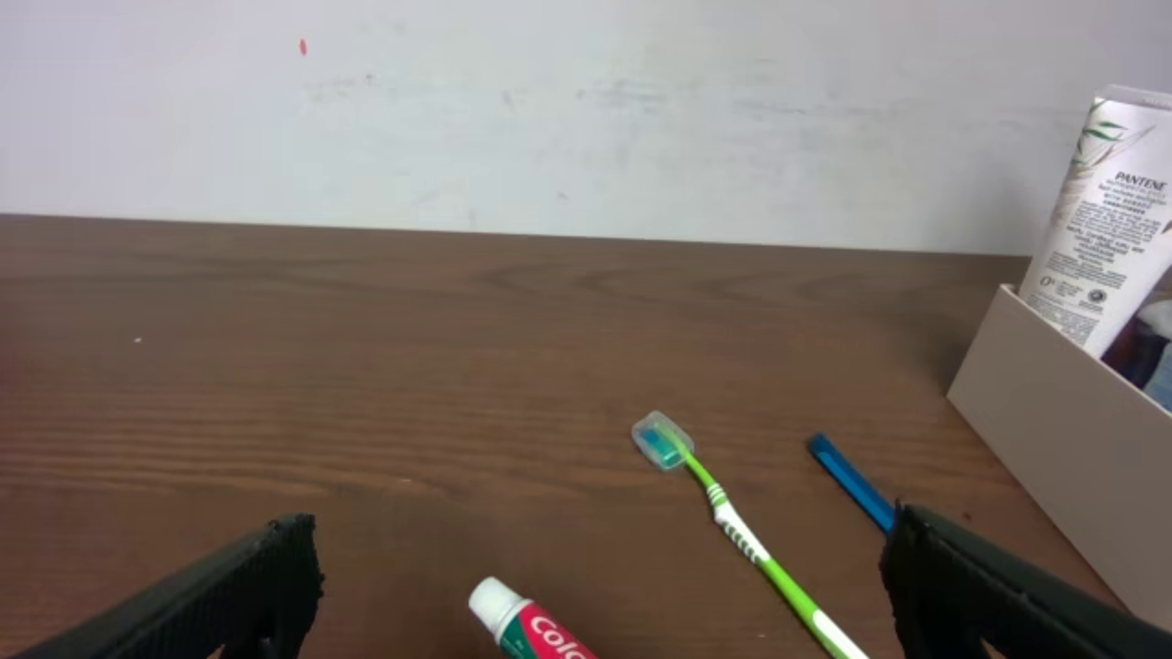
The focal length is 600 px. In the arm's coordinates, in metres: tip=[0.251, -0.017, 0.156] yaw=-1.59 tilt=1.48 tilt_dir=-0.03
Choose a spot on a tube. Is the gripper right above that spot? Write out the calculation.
Tube: pixel (1101, 262)
Spot straight below the gripper: below the image
Offset right in the image ≈ 0.286 m
Offset up in the image ≈ 0.234 m
Image right, in the arm's axes = (cos(yaw), sin(yaw)) = (cos(-1.59), sin(-1.59)) = (-0.019, -1.000)
Image up, in the arm's axes = (-sin(yaw), cos(yaw)) = (1.000, -0.019)
Move = offset right × image right + offset up × image up = 0.286 × (-0.019, -1.000) + 0.234 × (1.000, -0.019) = (0.229, -0.290) m
Target = tip + move = (0.251, -0.017) + (0.229, -0.290) = (0.480, -0.307) m
Distance to move = √(0.229² + (-0.290)²) = 0.370 m
Lined up (within 0.02 m)? 0.370 ≥ 0.02, so no
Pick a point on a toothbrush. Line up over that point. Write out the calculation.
Toothbrush: pixel (665, 442)
Spot straight below the gripper: below the image
Offset right in the image ≈ 0.058 m
Offset up in the image ≈ 0.196 m
Image right, in the arm's axes = (cos(yaw), sin(yaw)) = (cos(-1.59), sin(-1.59)) = (-0.019, -1.000)
Image up, in the arm's axes = (-sin(yaw), cos(yaw)) = (1.000, -0.019)
Move = offset right × image right + offset up × image up = 0.058 × (-0.019, -1.000) + 0.196 × (1.000, -0.019) = (0.195, -0.062) m
Target = tip + move = (0.251, -0.017) + (0.195, -0.062) = (0.446, -0.079) m
Distance to move = √(0.195² + (-0.062)²) = 0.205 m
Lined up to begin with (within 0.02 m)? 0.205 ≥ 0.02, so no
